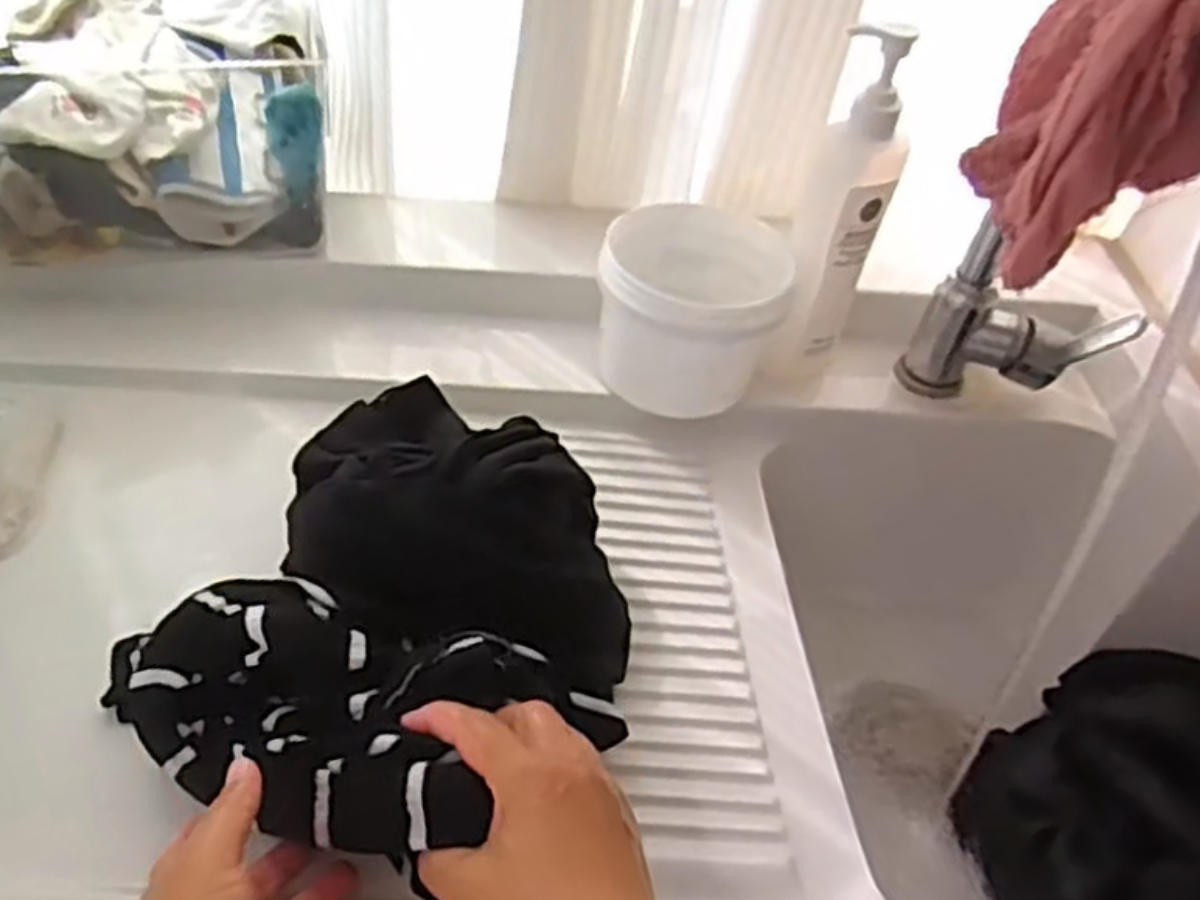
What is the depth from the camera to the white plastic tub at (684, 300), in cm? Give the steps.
Opposite edges: (692, 204), (692, 421)
True size across the view ≈ 14.9 cm
Size in pixels = 421 - 204 = 217 px
Focal length ≈ 1050 px
Distance = focal length · true size / size in pixels = 1050 · 14.9 / 217 = 72.1 cm
